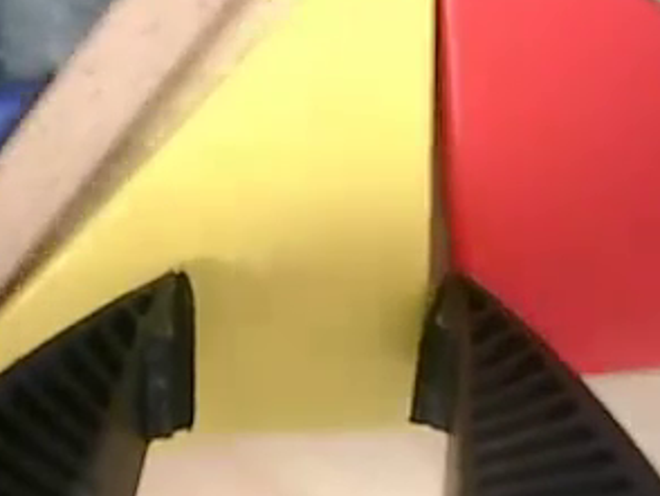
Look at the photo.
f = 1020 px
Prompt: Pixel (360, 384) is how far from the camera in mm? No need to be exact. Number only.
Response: 142

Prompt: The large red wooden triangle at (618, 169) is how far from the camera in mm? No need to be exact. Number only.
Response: 130

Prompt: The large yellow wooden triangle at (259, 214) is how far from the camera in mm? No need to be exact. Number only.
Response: 131

